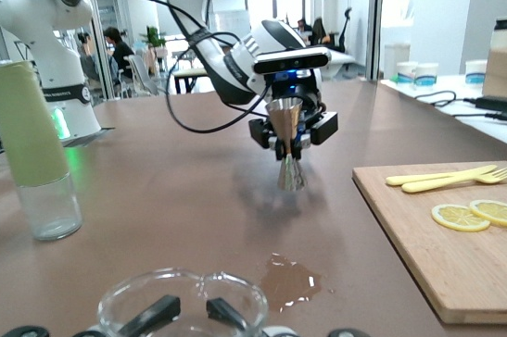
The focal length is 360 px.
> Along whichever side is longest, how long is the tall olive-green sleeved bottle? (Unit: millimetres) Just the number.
233
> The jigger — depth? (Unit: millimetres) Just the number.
417
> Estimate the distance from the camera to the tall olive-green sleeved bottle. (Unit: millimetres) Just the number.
448
